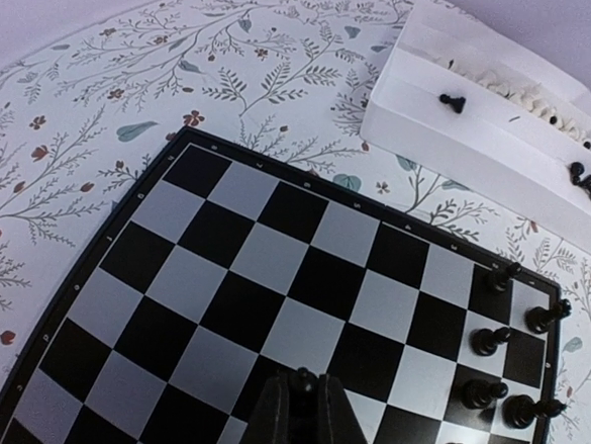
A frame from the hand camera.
- depth from camera for the surface at (40, 58)
A rough figure will do.
- Roughly 273 millimetres
- what is distance of the surface at (225, 264) to the camera
A rough figure will do.
- Roughly 170 millimetres
- how about the surface at (294, 308), is it farther than 400 millimetres from the camera
Yes or no?
- No
- How far from the camera would you say the surface at (152, 352) is? A rough figure will do.
- Roughly 143 millimetres
- What's the depth of the surface at (18, 341) in this frame? A rough figure will do.
- Roughly 146 millimetres
- Under 100 millimetres from the camera, the surface at (300, 61)? Yes or no?
- No
- how far is it the surface at (225, 264) to the surface at (40, 58)
A rough figure will do.
- Roughly 328 millimetres
- Range to the surface at (105, 390)? A rough figure will do.
- Roughly 130 millimetres
